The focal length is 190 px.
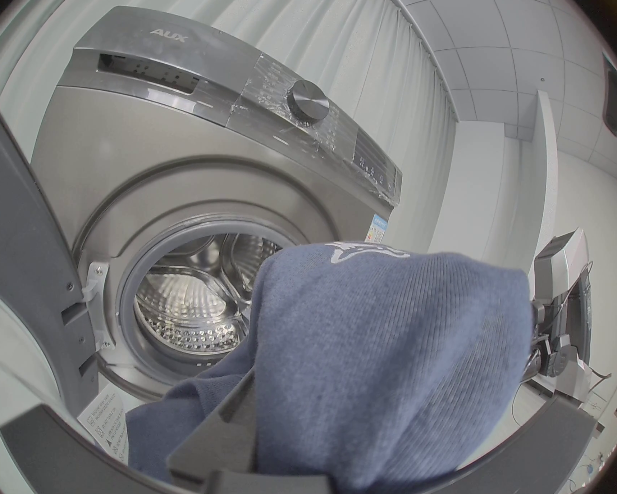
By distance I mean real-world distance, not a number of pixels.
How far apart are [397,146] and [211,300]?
4.474 feet

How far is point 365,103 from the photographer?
0.840 metres

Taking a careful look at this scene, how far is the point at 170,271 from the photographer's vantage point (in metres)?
0.431

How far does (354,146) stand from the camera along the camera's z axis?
282 millimetres

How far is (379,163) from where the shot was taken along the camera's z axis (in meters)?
0.334

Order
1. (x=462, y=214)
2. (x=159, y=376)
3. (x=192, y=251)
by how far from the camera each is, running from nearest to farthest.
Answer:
(x=159, y=376), (x=192, y=251), (x=462, y=214)

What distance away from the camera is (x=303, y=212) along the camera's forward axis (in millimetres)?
278

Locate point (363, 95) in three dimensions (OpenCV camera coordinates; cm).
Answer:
(30.2, -80.4, 82.0)

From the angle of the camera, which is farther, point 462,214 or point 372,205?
point 462,214

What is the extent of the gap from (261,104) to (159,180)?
0.139 metres

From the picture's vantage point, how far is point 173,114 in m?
0.136

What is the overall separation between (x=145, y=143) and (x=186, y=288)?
450 millimetres

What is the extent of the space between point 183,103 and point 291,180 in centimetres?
15.8

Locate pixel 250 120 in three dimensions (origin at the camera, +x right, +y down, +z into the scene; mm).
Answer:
(-63, -144, 182)

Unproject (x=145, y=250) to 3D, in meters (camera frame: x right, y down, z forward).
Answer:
(-0.179, 0.002, 0.162)

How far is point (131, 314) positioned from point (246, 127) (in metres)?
0.266

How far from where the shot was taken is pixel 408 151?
4.004 ft

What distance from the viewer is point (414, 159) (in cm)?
130.2

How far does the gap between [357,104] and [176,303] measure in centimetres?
115.1

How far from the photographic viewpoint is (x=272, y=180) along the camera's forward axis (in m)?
0.233

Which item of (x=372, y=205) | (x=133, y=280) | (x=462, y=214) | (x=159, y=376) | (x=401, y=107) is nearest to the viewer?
(x=133, y=280)

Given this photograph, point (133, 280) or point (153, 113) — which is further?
point (133, 280)

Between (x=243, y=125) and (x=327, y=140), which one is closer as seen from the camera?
(x=243, y=125)
